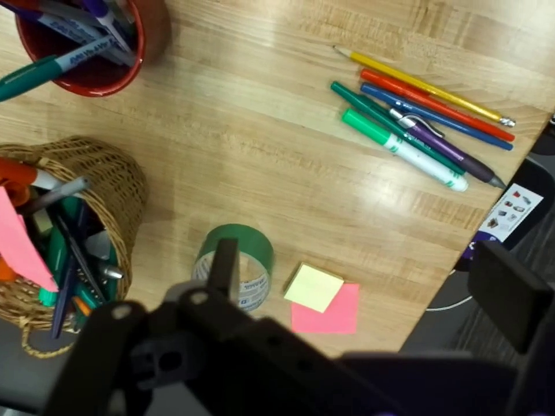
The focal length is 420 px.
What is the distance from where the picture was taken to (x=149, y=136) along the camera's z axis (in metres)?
0.408

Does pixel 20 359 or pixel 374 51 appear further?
pixel 20 359

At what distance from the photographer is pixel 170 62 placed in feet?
1.224

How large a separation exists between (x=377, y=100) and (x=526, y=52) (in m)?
0.123

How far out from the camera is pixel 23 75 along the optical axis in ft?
0.953

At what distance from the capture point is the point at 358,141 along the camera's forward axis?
0.394 m

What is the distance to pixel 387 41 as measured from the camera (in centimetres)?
35.0

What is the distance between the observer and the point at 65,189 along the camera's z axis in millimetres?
298

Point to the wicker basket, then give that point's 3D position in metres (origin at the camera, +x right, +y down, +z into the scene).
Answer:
(112,178), at (-0.143, -0.025, 0.368)

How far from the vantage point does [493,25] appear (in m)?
0.337

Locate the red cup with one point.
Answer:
(154,43)

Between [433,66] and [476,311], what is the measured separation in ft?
5.374

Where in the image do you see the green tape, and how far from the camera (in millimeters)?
[254,247], 430 millimeters

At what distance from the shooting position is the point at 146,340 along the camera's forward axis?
4.18 inches

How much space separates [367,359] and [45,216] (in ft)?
1.031

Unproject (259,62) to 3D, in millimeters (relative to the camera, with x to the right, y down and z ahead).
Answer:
(-16, -126, 366)

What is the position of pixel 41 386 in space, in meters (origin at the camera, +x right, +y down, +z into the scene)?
(-1.216, 0.919, 2.185)

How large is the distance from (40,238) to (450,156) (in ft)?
1.173

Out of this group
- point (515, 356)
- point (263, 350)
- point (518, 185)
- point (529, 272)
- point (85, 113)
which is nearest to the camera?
point (263, 350)
